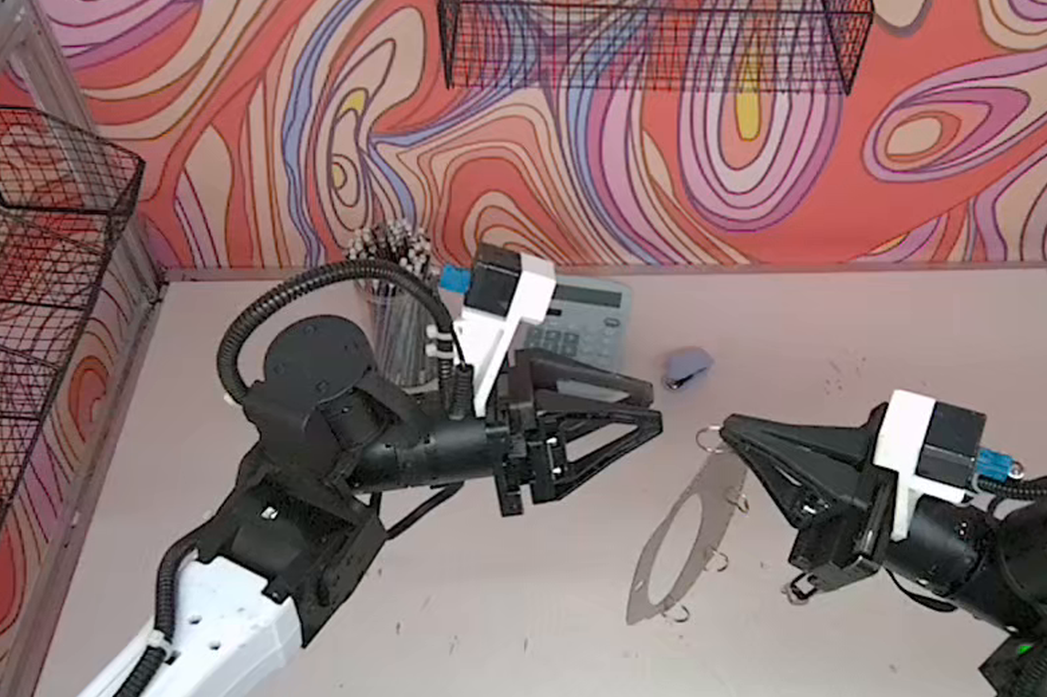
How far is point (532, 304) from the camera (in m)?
0.548
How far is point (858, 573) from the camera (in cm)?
53.4
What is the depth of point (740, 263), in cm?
128.6
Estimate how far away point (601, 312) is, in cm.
116.8
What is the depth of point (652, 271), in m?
1.288
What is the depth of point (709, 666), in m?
0.909
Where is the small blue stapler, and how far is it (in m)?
(697, 361), 1.137 m
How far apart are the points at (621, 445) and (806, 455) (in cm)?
10.7
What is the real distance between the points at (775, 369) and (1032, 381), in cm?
29.9
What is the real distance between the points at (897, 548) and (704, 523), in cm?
13.7
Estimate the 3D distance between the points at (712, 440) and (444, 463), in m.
0.159
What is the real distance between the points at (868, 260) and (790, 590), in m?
0.515
